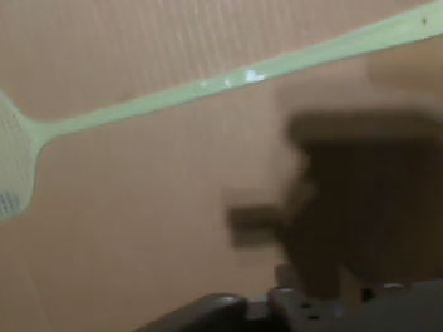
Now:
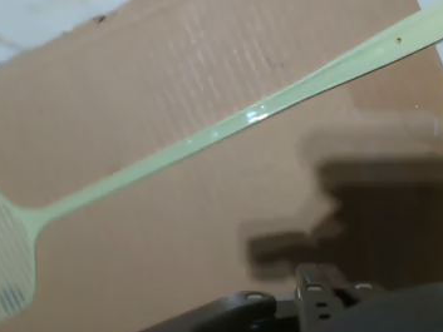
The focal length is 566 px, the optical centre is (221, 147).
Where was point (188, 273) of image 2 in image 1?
[179, 207]
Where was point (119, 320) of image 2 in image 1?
[106, 239]
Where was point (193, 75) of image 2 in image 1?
[218, 19]
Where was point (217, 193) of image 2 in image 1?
[220, 137]
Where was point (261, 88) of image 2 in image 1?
[282, 43]
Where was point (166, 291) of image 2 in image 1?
[155, 220]
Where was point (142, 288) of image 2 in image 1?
[133, 214]
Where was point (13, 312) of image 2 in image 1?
[5, 215]
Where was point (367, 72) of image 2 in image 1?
[386, 46]
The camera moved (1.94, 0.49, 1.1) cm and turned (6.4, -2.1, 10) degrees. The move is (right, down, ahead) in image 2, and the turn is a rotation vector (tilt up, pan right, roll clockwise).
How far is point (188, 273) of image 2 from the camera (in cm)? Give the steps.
Match in image 1: (179, 207)
Lens distortion: small
Without the rotation = (179, 207) rotated by (-6.4, 2.1, -10) degrees = (216, 276)
Disparity in x = 216 - 188 = 28 px
Pixels from centre = 216 - 221 = -5 px
Depth = (focal length × move right - pixels from centre × move ahead) / disparity = (566 × 1.94 - (-5) × 1.1) / 28 = (1098.04 - (-5.5)) / 28 = 1103.54 / 28 = 39.4 cm
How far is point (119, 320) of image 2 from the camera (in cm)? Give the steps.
Match in image 1: (106, 239)
Lens distortion: small
Without the rotation = (106, 239) rotated by (-6.4, 2.1, -10) degrees = (148, 322)
Disparity in x = 148 - 119 = 29 px
Pixels from centre = 148 - 221 = -73 px
Depth = (focal length × move right - pixels from centre × move ahead) / disparity = (566 × 1.94 - (-73) × 1.1) / 29 = (1098.04 - (-80.3)) / 29 = 1178.34 / 29 = 40.6 cm
